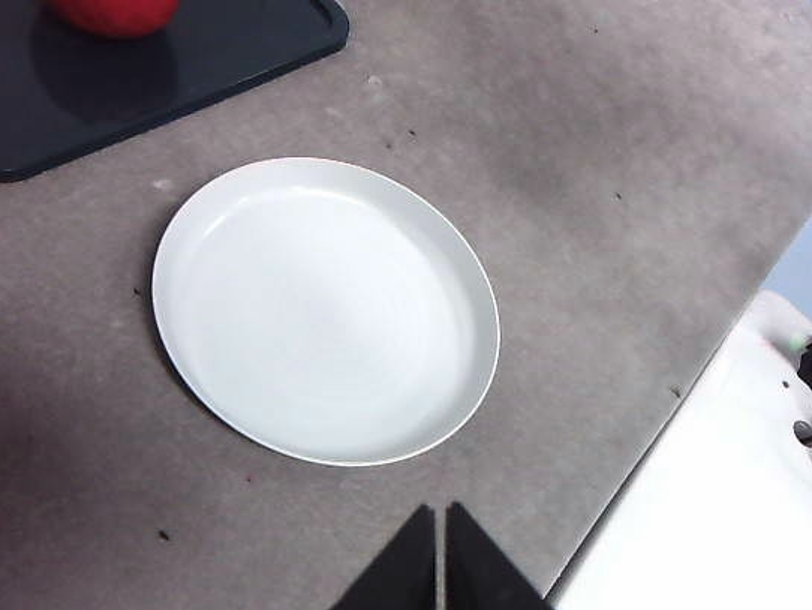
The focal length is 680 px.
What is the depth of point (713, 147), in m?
0.601
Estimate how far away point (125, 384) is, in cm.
31.9
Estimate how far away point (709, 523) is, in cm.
41.7
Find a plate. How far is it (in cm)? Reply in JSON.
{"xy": [325, 307], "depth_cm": 37.5}
